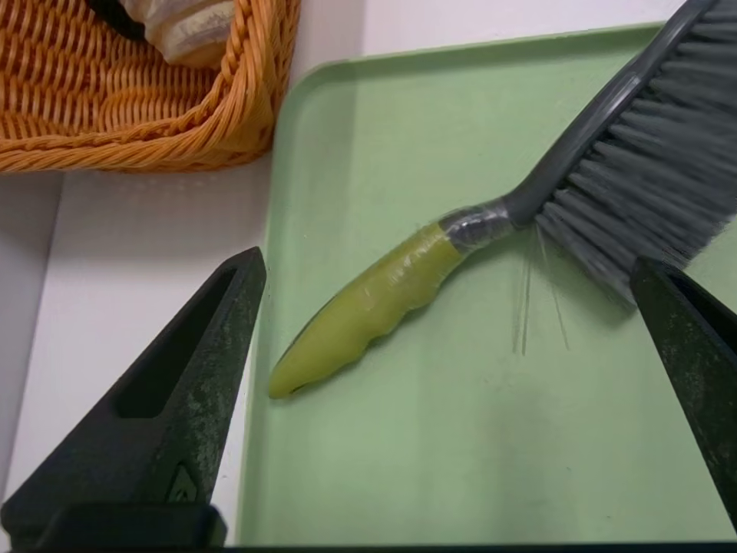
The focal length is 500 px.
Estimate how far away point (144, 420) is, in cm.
7.3
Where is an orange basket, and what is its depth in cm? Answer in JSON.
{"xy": [56, 97], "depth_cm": 29.4}
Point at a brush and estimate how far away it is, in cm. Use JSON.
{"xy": [659, 160], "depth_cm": 18.9}
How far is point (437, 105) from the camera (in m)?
0.265
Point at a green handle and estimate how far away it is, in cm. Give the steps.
Position in the image: (397, 285)
Edges: (269, 388), (451, 243)
Apparent span = √((451 − 269)² + (388 − 243)²) = 233 px
Real span ≈ 11.3 cm
Distance = focal length × real span / apparent span = 500 × 11.3 / 233 = 24.2 cm
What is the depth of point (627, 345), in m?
0.219
